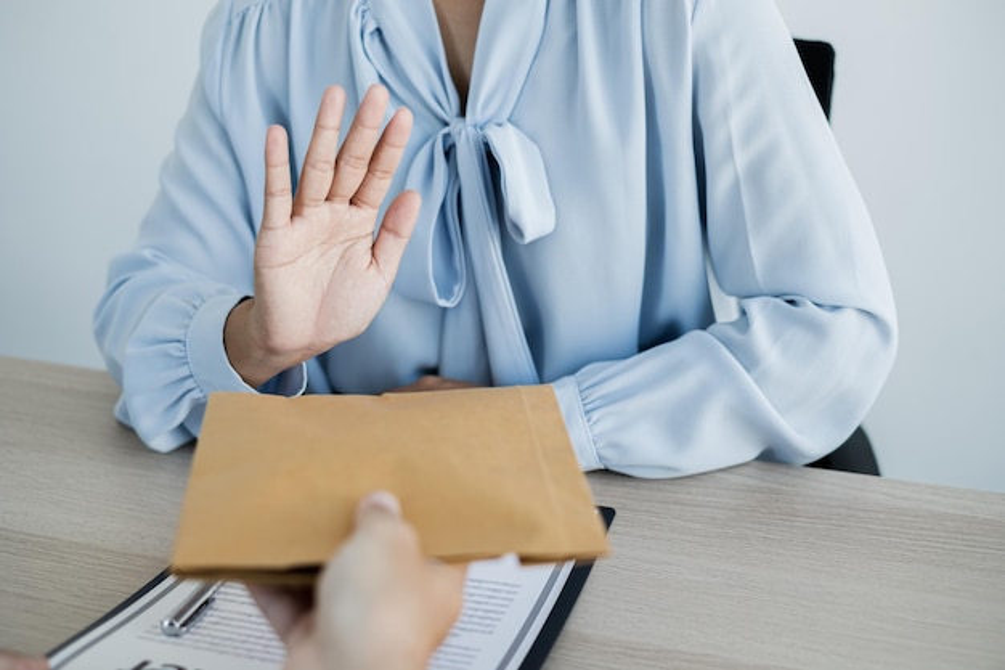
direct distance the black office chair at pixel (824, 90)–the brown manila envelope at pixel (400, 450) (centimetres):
84
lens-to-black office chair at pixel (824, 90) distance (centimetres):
166
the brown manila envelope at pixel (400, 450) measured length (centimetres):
22
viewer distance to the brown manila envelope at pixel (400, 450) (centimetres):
98
